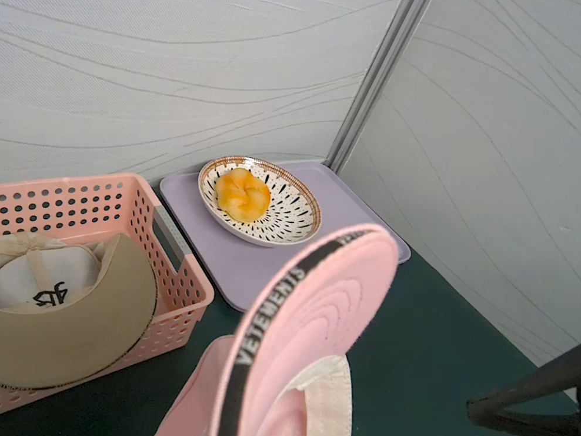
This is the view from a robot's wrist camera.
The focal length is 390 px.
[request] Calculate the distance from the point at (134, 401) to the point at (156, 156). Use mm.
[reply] 373
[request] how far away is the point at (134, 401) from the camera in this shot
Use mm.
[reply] 356
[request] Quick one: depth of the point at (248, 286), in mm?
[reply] 525
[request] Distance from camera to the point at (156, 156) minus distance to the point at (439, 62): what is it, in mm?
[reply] -146
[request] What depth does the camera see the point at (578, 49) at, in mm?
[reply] 632
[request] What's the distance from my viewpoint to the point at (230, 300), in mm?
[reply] 491
